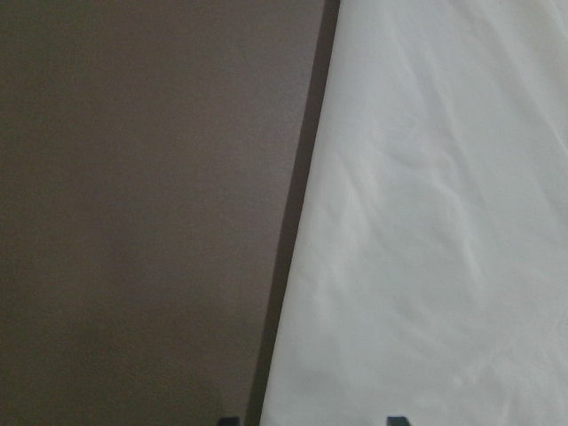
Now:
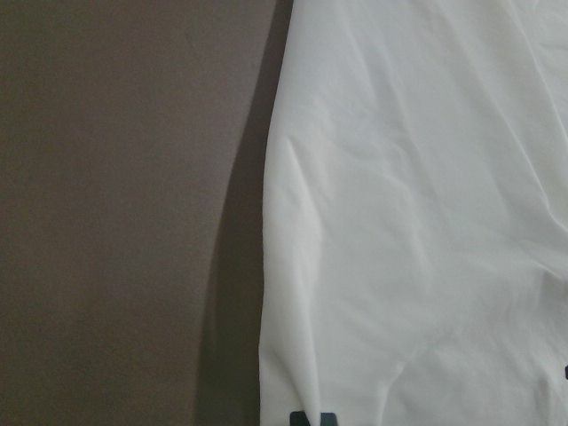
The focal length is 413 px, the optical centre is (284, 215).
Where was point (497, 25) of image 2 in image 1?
[539, 27]
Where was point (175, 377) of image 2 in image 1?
[237, 392]
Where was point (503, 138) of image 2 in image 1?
[551, 144]
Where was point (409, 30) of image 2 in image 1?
[454, 35]
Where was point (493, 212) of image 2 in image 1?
[543, 220]
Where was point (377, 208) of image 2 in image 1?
[428, 217]
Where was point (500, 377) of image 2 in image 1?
[556, 391]
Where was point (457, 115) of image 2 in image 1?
[504, 121]
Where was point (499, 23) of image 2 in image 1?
[541, 25]
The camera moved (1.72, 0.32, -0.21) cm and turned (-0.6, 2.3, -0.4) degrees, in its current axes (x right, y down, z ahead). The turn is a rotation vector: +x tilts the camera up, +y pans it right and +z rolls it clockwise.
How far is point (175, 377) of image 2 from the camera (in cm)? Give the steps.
In image 1: (237, 392)
Lens distortion: small
With the camera's turn undone = (237, 392) rotated by (0.6, -2.3, 0.4) degrees = (219, 387)
Parallax in x = 219 − 175 = 44 px
Pixels from centre = 219 − 284 = -65 px
Depth = (focal length × move right − pixels from centre × move ahead) / parallax = (413 × 1.72 − (-65) × (-0.21)) / 44 = (710.36 − 13.65) / 44 = 696.71 / 44 = 15.8 cm
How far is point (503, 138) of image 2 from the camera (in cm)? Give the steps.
In image 1: (551, 144)
Lens distortion: small
With the camera's turn undone = (551, 144) rotated by (0.6, -2.3, 0.4) degrees = (529, 143)
Parallax in x = 529 − 503 = 26 px
Pixels from centre = 529 − 284 = 245 px
Depth = (focal length × move right − pixels from centre × move ahead) / parallax = (413 × 1.72 − 245 × (-0.21)) / 26 = (710.36 − (-51.45)) / 26 = 761.81 / 26 = 29.3 cm
